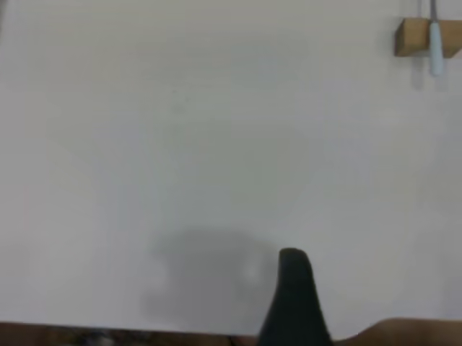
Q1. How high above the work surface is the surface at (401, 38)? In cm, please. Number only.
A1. 2.0

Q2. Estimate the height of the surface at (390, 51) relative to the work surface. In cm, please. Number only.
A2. 0.0

